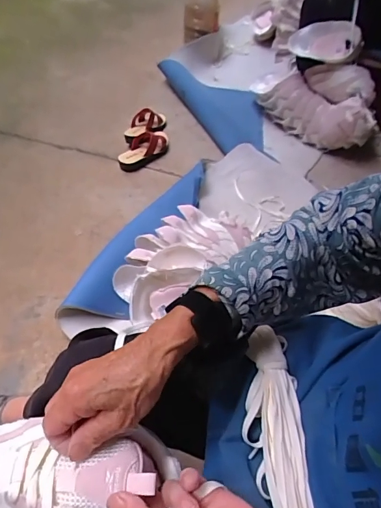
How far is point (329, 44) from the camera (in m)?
1.323
